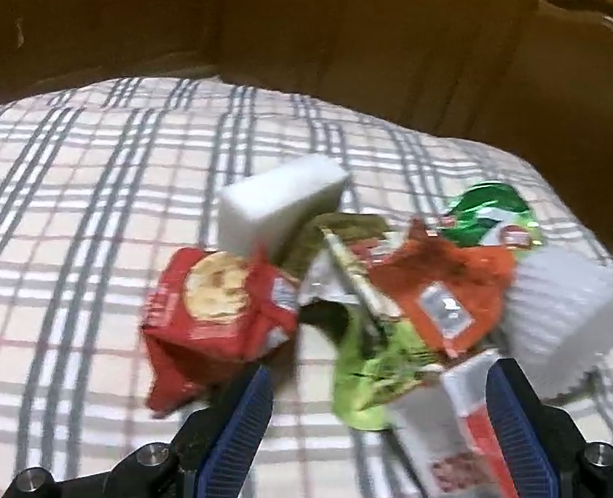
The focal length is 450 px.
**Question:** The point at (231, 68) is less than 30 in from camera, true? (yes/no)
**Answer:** no

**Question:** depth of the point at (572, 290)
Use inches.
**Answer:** 7.6 in

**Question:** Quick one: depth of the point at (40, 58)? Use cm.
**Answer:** 106.2 cm

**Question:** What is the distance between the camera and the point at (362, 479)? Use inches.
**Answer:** 7.2 in

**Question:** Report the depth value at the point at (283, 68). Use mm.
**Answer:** 1231 mm

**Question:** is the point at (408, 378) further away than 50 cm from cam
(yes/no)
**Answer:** no

